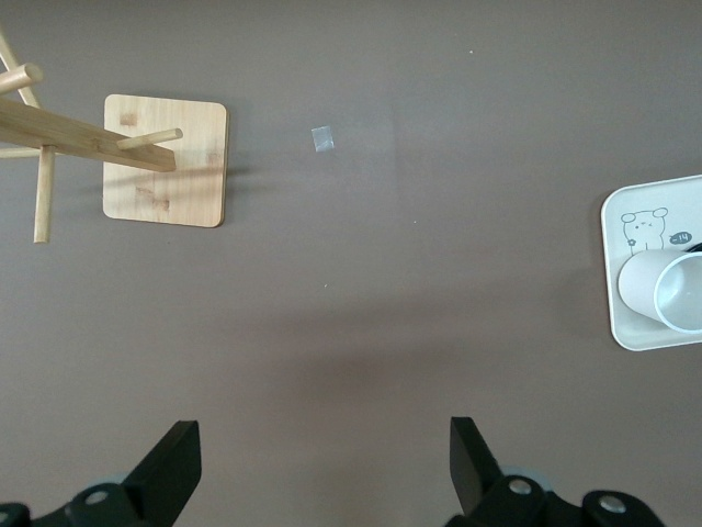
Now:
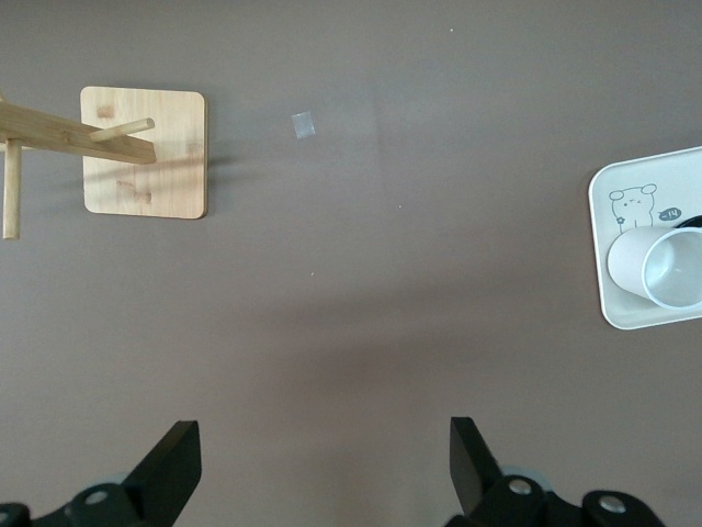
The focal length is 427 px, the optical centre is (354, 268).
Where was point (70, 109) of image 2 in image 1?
[93, 115]
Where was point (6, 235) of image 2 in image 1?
[36, 239]
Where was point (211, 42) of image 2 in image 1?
[235, 55]
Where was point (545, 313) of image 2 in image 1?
[555, 332]
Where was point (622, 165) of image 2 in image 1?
[634, 188]
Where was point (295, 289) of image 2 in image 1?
[308, 300]
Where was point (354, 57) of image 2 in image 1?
[375, 75]
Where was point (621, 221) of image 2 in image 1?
[632, 243]
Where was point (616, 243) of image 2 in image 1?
[627, 264]
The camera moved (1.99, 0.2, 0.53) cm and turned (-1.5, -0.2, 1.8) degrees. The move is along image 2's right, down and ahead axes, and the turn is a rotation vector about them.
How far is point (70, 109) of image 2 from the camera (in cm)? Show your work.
In image 1: (93, 115)
Lens distortion: small
Corrected for the turn = (93, 115) rotated by (1.5, 0.2, -1.8) degrees = (88, 111)
Parallax in x = 88 - 70 = 18 px
Pixels from centre = 88 - 354 = -266 px
Depth = (focal length * move right - pixels from centre * move ahead) / parallax = (427 * 1.99 - (-266) * 0.53) / 18 = (849.73 - (-140.98)) / 18 = 990.71 / 18 = 55.0 cm
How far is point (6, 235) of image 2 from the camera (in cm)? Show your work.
In image 1: (36, 239)
Lens distortion: small
Corrected for the turn = (36, 239) rotated by (1.5, 0.2, -1.8) degrees = (37, 238)
Parallax in x = 37 - 6 = 31 px
Pixels from centre = 37 - 354 = -317 px
Depth = (focal length * move right - pixels from centre * move ahead) / parallax = (427 * 1.99 - (-317) * 0.53) / 31 = (849.73 - (-168.01)) / 31 = 1017.74 / 31 = 32.8 cm
